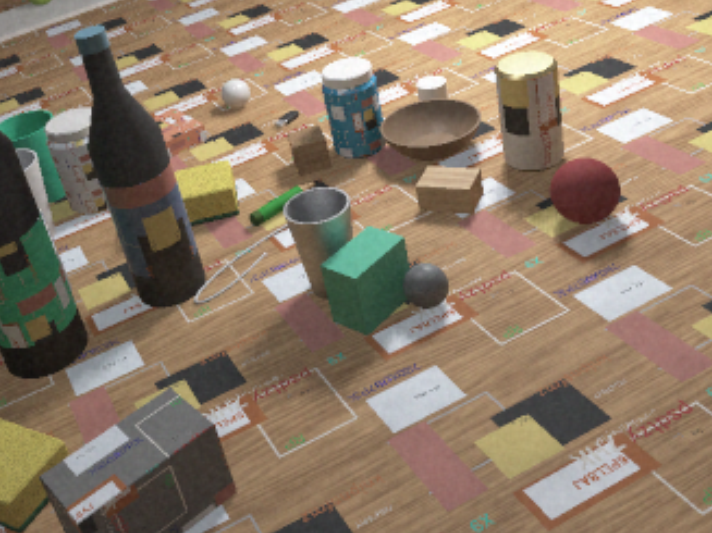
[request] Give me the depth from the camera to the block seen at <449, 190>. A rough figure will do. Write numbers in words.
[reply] one thousand twenty-five millimetres
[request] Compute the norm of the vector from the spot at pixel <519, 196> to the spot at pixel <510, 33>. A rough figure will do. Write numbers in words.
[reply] four hundred fifty millimetres
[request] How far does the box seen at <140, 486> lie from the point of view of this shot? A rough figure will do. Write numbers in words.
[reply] six hundred ninety-four millimetres
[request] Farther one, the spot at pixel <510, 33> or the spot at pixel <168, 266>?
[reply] the spot at pixel <510, 33>
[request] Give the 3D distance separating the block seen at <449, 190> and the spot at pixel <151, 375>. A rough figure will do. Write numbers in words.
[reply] three hundred seventy-two millimetres
